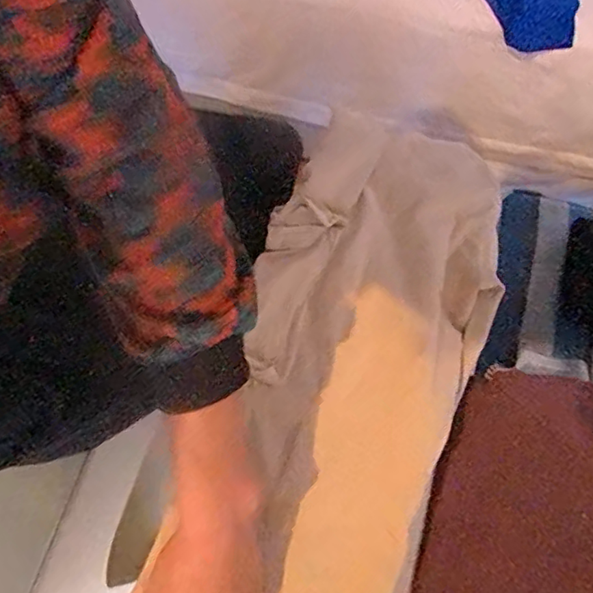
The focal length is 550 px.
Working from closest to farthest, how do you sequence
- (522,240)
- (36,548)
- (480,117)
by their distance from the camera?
(36,548), (522,240), (480,117)

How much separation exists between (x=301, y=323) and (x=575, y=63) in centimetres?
70.9

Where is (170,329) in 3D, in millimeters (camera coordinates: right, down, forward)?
(-66, 17, 292)

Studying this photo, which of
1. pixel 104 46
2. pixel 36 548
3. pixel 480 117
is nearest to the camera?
pixel 104 46

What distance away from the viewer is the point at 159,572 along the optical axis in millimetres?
360

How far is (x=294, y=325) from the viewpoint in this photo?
454mm

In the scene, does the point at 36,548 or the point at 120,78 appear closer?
the point at 120,78

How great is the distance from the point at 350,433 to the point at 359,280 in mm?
128

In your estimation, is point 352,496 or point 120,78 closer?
point 120,78

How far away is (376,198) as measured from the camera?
49.6 cm

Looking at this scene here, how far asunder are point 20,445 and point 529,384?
41.3 cm

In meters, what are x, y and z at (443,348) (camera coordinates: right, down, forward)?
(0.121, 0.042, 0.447)

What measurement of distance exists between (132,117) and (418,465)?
1.065 feet

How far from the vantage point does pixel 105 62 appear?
242 mm

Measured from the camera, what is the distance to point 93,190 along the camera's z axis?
27.2 cm

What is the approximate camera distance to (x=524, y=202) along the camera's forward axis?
2.703ft

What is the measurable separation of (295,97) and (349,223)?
0.58 metres

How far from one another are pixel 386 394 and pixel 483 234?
0.18m

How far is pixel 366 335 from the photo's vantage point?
0.46 m

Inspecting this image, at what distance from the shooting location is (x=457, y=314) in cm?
48.2

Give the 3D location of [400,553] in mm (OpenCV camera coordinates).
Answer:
(78, 190, 415)

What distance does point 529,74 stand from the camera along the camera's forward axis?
0.86m

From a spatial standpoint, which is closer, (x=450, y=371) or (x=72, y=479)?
(x=450, y=371)
